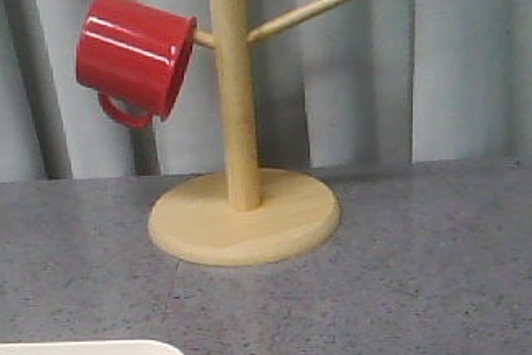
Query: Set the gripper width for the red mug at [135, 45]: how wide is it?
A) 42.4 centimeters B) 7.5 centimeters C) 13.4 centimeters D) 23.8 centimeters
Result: B)
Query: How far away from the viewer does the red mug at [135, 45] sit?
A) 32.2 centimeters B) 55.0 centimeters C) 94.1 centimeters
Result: B)
